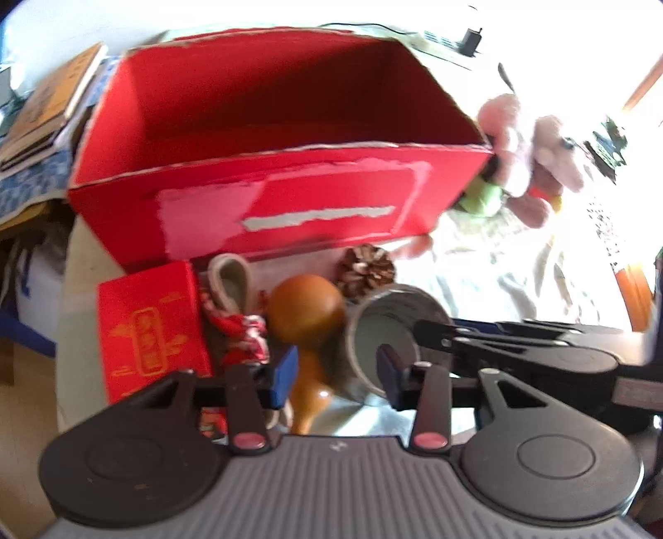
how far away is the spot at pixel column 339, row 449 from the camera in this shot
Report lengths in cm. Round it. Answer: Around 6 centimetres
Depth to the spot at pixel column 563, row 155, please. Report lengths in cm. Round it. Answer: Around 28 centimetres
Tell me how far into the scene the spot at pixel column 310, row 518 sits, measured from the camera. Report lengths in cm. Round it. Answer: Around 4 centimetres
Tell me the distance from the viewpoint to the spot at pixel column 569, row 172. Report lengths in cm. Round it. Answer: Around 27 centimetres
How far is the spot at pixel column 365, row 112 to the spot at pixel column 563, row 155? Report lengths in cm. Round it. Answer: Around 26 centimetres
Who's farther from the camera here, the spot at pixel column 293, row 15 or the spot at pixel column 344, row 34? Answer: The spot at pixel column 293, row 15
